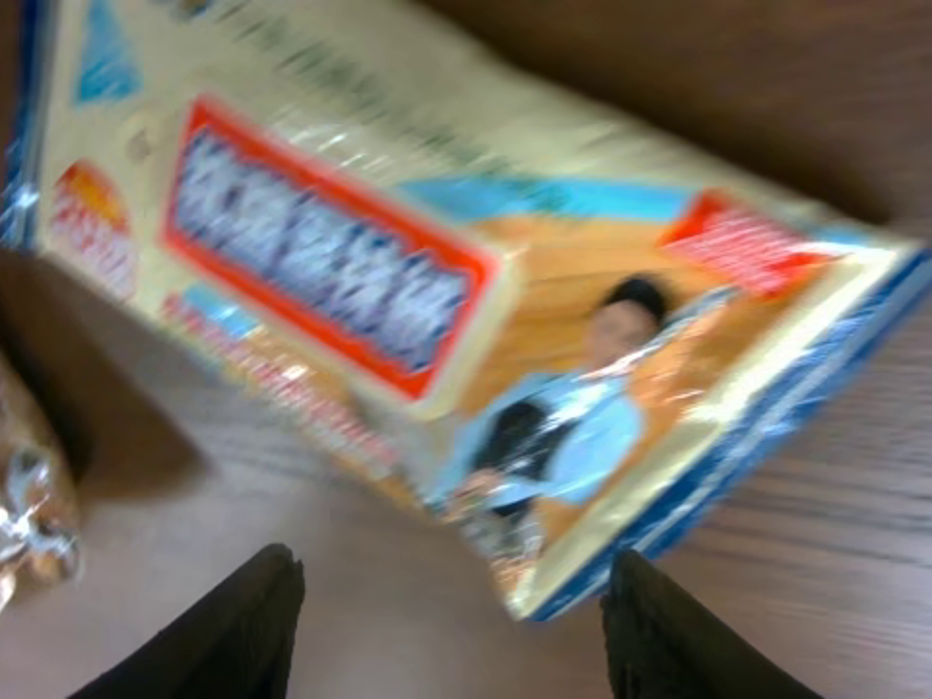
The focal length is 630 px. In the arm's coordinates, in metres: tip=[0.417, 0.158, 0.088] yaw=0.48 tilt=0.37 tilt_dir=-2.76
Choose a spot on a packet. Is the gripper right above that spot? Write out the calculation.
Packet: pixel (542, 311)
Going straight down, the gripper lands at: (548, 398)
Offset right in the image ≈ -0.003 m
Offset up in the image ≈ 0.021 m
Image right, in the arm's axes = (cos(yaw), sin(yaw)) = (cos(0.48), sin(0.48)) = (0.887, 0.462)
Image up, in the arm's axes = (-sin(yaw), cos(yaw)) = (-0.462, 0.887)
Move = offset right × image right + offset up × image up = -0.003 × (0.887, 0.462) + 0.021 × (-0.462, 0.887) = (-0.012, 0.017) m
Target = tip + move = (0.417, 0.158) + (-0.012, 0.017) = (0.405, 0.175) m
Length of the move = √((-0.012)² + 0.017²) = 0.021 m
Lined up (within 0.02 m)? 0.021 ≥ 0.02, so no
